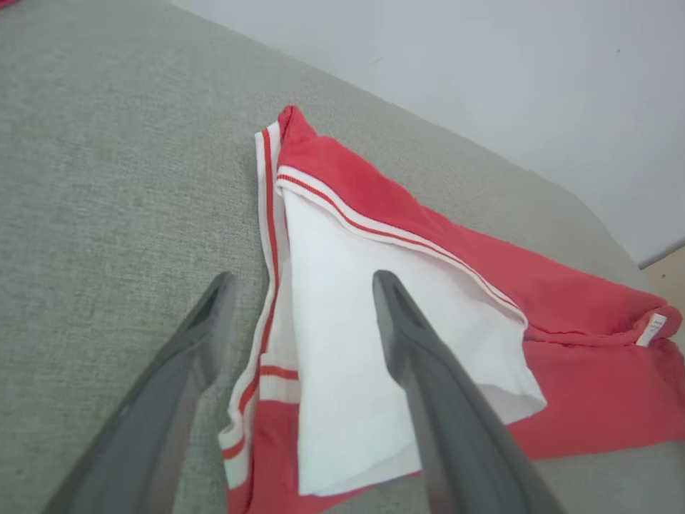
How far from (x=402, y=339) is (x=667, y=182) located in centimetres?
115.1

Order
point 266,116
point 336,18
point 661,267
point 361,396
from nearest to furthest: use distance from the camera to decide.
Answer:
point 361,396 < point 266,116 < point 336,18 < point 661,267

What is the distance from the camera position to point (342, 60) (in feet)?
1.817

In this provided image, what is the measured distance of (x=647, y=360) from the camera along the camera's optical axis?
330 mm

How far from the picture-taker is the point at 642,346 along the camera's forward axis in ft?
1.105

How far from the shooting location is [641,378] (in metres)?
0.309

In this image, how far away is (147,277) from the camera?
0.445ft

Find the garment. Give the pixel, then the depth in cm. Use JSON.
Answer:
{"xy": [556, 299], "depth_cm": 29.5}

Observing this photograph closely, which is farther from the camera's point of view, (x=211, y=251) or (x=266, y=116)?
(x=266, y=116)

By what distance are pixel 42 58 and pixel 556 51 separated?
2.356ft

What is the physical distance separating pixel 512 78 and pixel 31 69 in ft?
2.256

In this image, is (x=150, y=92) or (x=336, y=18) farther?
(x=336, y=18)

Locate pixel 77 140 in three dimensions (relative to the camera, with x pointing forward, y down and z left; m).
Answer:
(0.151, -0.056, 0.125)

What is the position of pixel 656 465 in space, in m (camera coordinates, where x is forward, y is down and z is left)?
(0.289, 0.169, -0.256)

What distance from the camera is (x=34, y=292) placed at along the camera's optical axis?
11.1 centimetres

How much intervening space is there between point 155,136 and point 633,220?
1.220m

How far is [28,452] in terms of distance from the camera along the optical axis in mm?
90

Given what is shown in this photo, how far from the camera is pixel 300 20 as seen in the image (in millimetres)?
499
